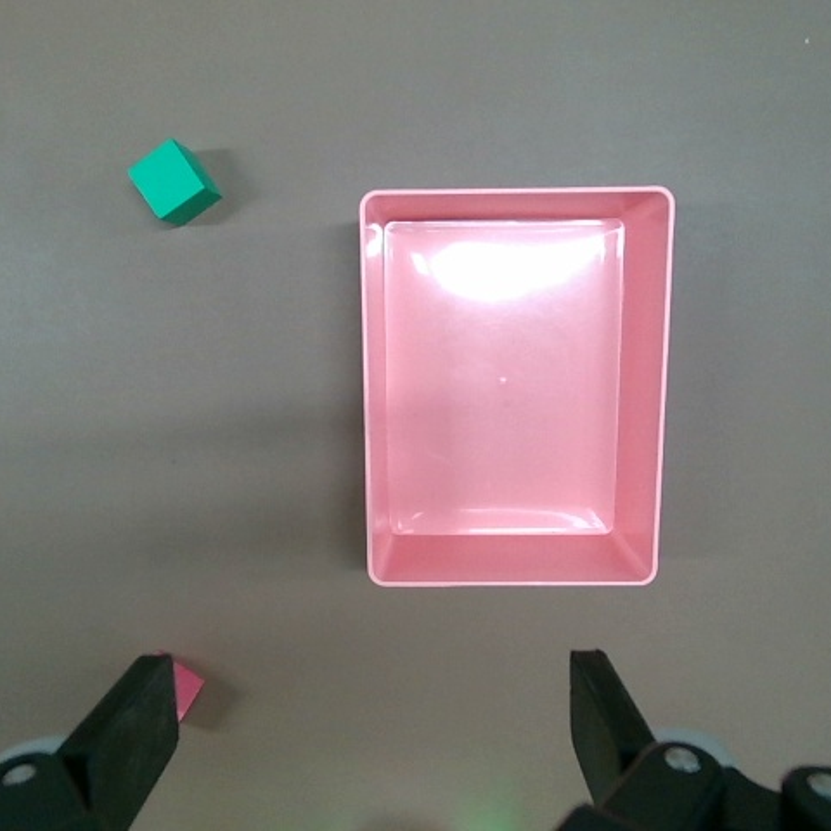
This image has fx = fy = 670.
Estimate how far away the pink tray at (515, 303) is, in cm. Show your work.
Real size ≈ 32.7 cm
Edges: (516, 191), (521, 582)
Apparent size = sqrt((521 - 516)^2 + (582 - 191)^2) = 391 px
Distance = focal length * real size / apparent size = 670 * 32.7 / 391 = 56.0 cm
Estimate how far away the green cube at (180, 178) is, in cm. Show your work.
Real size ≈ 5.5 cm
Edges: (148, 201), (200, 165)
Apparent size = sqrt((200 - 148)^2 + (201 - 165)^2) = 63 px
Distance = focal length * real size / apparent size = 670 * 5.5 / 63 = 58.5 cm
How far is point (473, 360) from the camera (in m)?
0.633
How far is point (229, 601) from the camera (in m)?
0.689
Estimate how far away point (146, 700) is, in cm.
13.3
